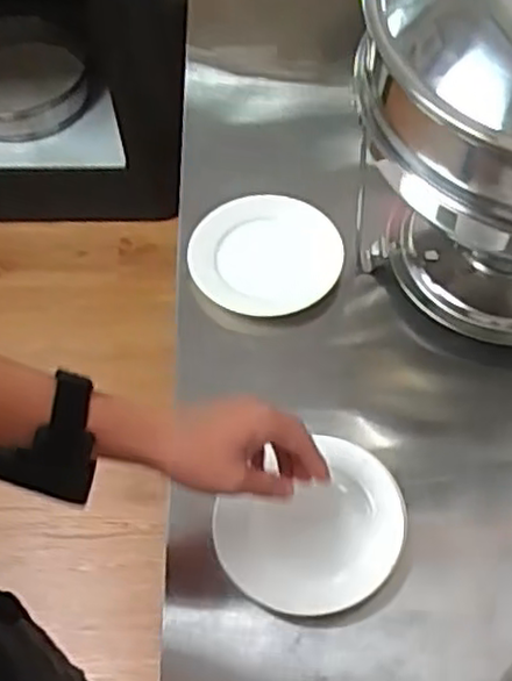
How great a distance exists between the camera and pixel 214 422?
1.780 ft

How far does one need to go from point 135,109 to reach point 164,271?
37.1 centimetres

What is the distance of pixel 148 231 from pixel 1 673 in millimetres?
1553

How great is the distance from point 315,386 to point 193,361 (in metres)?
0.215

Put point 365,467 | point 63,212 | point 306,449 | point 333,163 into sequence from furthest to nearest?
point 63,212
point 333,163
point 365,467
point 306,449

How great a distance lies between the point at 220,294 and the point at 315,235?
126 mm

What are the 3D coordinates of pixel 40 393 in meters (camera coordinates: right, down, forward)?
(-0.136, 0.036, 0.514)

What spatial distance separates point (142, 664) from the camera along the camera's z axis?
4.612ft

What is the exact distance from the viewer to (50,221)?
204.0 cm

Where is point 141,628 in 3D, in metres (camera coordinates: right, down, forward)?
(-0.212, 0.540, 1.448)

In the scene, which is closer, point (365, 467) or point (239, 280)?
point (365, 467)

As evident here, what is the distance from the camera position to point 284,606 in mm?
614

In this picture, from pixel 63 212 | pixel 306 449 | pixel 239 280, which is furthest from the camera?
pixel 63 212

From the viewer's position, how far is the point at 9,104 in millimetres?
2043

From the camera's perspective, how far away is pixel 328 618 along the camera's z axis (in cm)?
60.7

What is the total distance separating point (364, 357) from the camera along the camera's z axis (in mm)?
994

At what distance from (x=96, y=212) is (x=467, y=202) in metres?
1.540

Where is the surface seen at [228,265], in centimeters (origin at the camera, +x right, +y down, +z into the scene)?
(-2.6, -7.4, 82.5)

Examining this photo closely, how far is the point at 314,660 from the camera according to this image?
2.040 ft

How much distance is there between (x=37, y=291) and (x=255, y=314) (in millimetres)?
1272

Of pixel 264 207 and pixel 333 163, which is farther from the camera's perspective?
pixel 333 163

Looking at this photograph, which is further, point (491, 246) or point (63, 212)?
point (63, 212)

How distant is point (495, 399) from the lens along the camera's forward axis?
94.4cm
